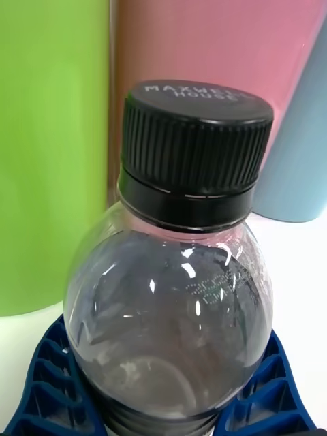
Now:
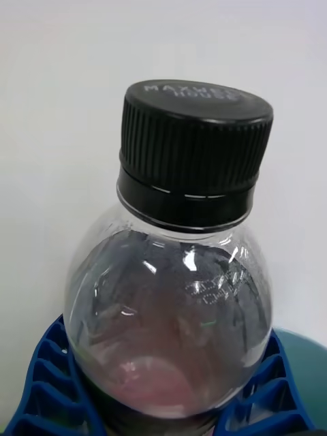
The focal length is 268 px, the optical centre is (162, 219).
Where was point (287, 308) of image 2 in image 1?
out of view
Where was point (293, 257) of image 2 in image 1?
out of view
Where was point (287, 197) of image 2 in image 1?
out of view
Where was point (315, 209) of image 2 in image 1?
out of view
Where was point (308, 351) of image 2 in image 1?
out of view
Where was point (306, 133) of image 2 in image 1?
out of view
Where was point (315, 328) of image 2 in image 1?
out of view
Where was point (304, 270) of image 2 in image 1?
out of view
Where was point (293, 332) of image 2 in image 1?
out of view
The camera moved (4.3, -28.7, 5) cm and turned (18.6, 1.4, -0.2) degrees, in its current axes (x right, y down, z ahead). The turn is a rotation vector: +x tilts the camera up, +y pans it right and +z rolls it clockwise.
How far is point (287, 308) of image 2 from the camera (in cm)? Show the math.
In image 1: out of view, so can't triangulate
Depth ≈ 35.0 cm
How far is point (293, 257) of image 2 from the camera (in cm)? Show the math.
In image 1: out of view, so can't triangulate
Depth ≈ 31.9 cm
